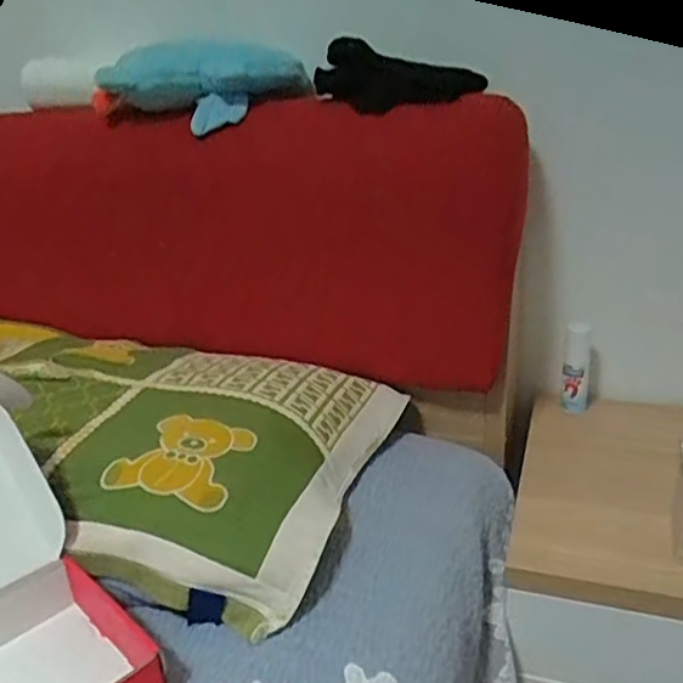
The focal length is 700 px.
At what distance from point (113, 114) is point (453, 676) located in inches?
26.92

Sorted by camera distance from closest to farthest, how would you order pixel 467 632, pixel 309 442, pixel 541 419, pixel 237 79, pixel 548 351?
pixel 467 632, pixel 309 442, pixel 237 79, pixel 541 419, pixel 548 351

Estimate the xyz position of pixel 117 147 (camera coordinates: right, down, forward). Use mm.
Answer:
(-273, -236, 848)

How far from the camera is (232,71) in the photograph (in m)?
0.756

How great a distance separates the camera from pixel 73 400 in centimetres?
69.1

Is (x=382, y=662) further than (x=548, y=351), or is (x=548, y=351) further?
(x=548, y=351)

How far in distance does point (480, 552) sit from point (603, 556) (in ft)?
0.379

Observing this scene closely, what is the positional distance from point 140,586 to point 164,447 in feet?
0.380

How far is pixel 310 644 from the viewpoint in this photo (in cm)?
53.2

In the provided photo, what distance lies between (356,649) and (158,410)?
28.7cm

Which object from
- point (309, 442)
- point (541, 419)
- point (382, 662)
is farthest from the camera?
point (541, 419)

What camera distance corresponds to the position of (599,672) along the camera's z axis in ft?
2.190

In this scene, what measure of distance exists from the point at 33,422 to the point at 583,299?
611mm

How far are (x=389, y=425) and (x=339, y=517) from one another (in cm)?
18.9

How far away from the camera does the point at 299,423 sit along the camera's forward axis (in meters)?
0.694

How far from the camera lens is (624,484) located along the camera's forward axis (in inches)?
31.24

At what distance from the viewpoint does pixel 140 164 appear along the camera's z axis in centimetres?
86.3

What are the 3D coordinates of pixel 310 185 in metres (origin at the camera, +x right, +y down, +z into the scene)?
(-0.038, -0.193, 0.861)

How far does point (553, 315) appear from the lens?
0.924 m

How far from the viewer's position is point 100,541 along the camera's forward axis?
55.8cm

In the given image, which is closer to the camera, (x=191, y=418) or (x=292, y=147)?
(x=191, y=418)

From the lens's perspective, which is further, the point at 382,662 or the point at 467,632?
the point at 467,632

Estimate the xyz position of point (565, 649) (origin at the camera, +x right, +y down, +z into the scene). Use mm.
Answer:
(216, 297, 670)
